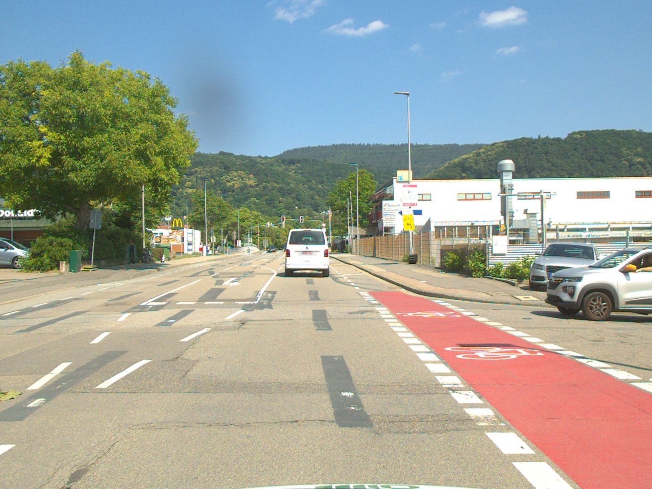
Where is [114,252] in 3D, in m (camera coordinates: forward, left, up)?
(40.66, 13.04, -0.49)

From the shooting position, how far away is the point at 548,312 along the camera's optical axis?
14.1 metres

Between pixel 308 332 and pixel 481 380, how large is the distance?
421 centimetres

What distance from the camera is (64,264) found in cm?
3242

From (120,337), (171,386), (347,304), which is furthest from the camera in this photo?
(347,304)

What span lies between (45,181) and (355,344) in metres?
34.7

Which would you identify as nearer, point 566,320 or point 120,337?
point 120,337

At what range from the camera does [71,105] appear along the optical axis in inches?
1297

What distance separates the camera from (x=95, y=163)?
33508mm

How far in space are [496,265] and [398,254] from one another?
2051cm

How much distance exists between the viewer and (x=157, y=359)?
863 cm

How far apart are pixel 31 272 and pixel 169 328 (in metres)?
23.7

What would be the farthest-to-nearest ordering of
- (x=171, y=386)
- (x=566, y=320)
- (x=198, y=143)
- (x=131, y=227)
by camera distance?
(x=131, y=227), (x=198, y=143), (x=566, y=320), (x=171, y=386)

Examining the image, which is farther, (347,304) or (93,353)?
(347,304)

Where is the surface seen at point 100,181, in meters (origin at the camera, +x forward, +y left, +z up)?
(33.66, 11.49, 3.03)

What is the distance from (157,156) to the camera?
37.1m

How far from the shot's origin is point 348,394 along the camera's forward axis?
668 centimetres

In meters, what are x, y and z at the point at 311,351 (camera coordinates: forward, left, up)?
(8.83, 0.20, -1.37)

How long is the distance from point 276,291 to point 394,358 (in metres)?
11.7

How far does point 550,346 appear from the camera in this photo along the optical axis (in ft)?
30.5

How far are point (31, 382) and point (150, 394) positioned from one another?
1.53 metres

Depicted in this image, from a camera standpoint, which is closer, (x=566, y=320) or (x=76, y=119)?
(x=566, y=320)

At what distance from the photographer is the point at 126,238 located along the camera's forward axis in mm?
45414
